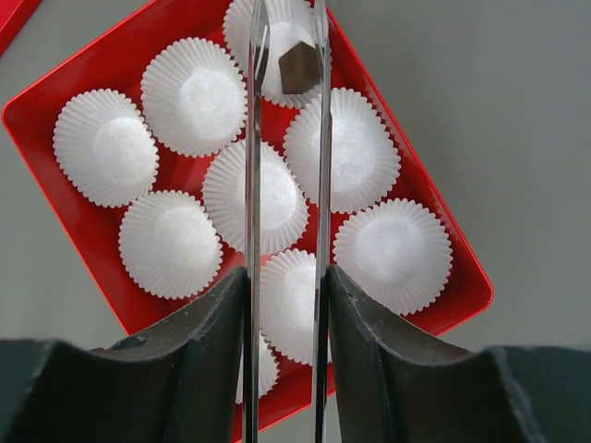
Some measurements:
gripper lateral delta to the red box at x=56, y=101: 0.151 meters left
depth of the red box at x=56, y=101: 0.233 meters
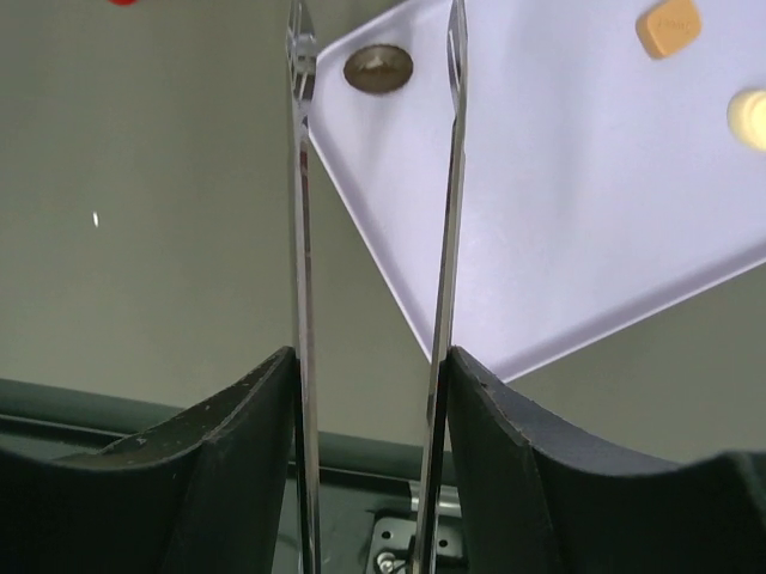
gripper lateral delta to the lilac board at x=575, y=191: 0.118 meters right
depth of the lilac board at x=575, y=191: 0.276 meters
